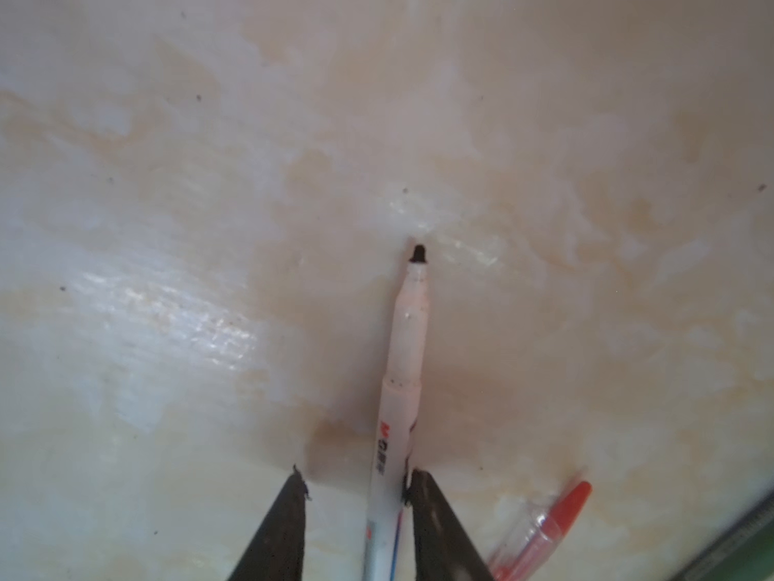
How far must you still advance to be level with the white pen at (x=402, y=380), in millimetres?

6

Is my hand nearer to the green pen at (x=741, y=548) or to the red pen at (x=512, y=569)?

red pen

right shift needed to reach the white pen at (x=402, y=380)?

Yep.

wrist camera vertical offset from the tool axis to the white pen at (x=402, y=380)
[millimetres]

up 30

